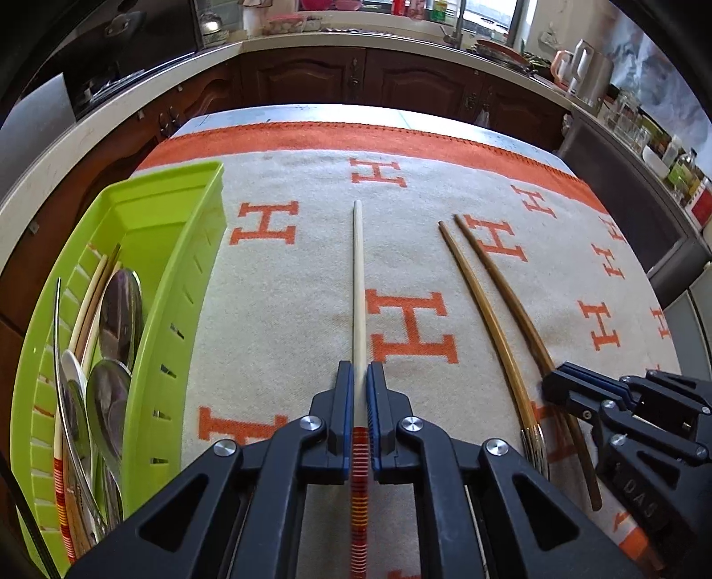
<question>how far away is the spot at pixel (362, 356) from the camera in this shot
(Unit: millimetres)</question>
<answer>Roughly 133 millimetres from the viewpoint.</answer>
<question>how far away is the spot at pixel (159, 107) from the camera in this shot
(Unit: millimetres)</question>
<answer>Roughly 277 millimetres from the viewpoint.</answer>
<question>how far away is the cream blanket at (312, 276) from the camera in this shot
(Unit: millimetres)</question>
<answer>Roughly 159 millimetres from the viewpoint.</answer>
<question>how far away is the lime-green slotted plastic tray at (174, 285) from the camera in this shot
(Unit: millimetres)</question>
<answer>Roughly 104 millimetres from the viewpoint.</answer>
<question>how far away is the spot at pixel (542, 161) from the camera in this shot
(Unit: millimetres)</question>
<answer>Roughly 326 millimetres from the viewpoint.</answer>
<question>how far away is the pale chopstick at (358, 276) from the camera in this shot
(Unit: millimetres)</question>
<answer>Roughly 159 millimetres from the viewpoint.</answer>
